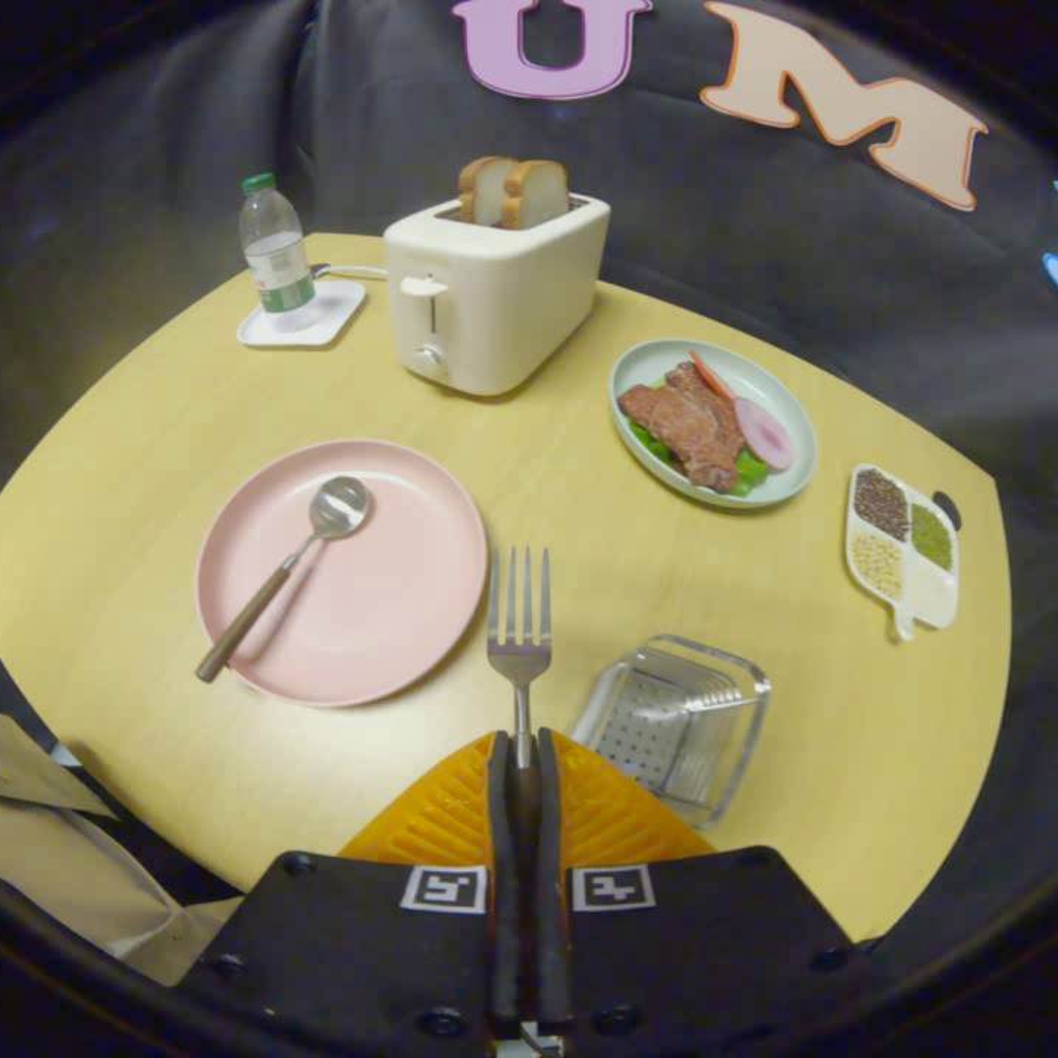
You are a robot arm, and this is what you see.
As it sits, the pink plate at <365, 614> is 0.02 meters tall.
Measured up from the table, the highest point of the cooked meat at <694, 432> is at 0.05 meters.
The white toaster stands 0.17 meters high.
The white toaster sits 0.30 meters from the camera.
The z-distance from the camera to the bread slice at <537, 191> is 0.28 meters.
